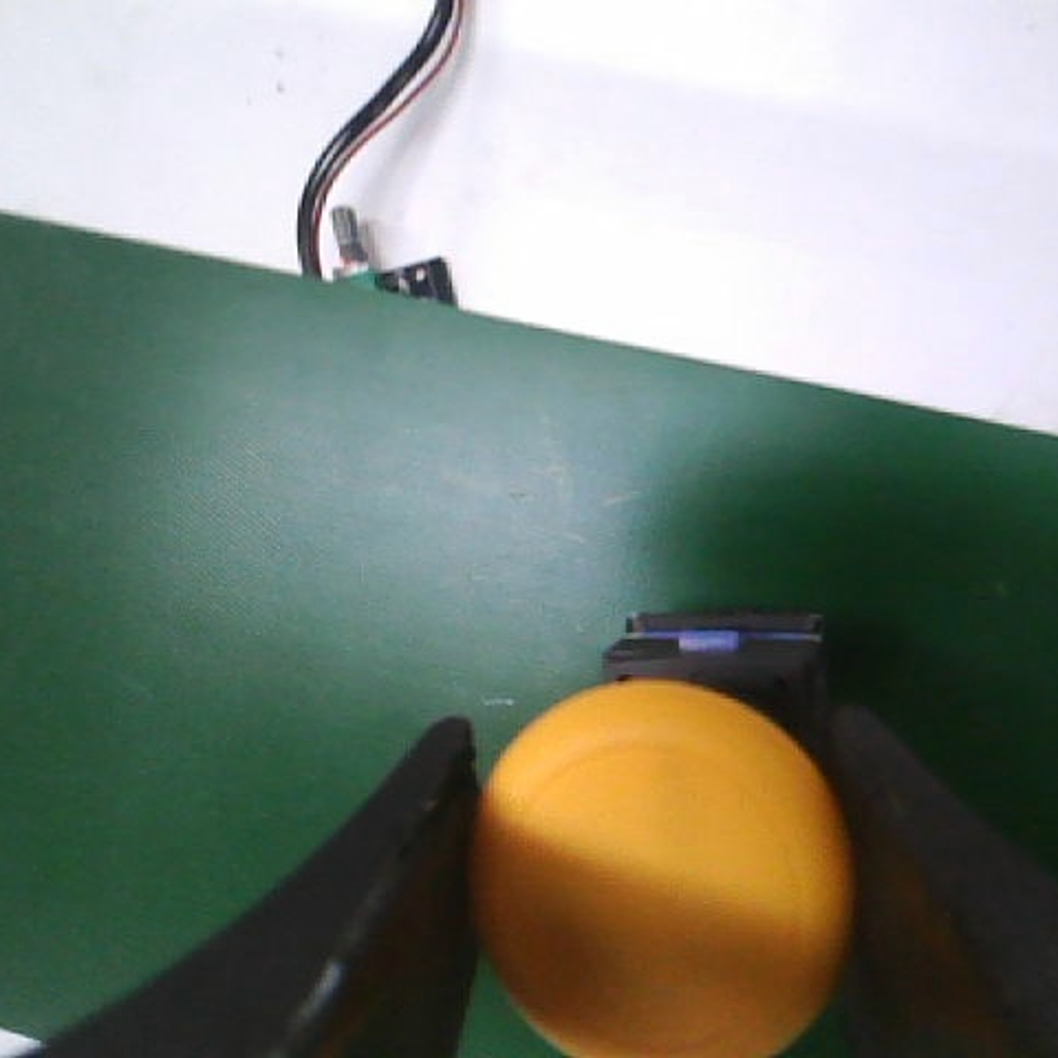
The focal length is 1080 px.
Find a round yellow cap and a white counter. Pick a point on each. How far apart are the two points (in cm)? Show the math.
Round yellow cap: at (662, 871), depth ≈ 9.7 cm
White counter: at (937, 177), depth ≈ 26.1 cm
Gap across the image ≈ 13.0 cm
Depth gap = 26.1 - 9.7 = 16.4 cm
Straight-line distance = √(gap across the image² + depth gap²) = √(13.0² + 16.4²) = 20.9 cm
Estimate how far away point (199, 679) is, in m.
0.20
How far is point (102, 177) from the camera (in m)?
0.28
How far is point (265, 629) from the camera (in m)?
0.20
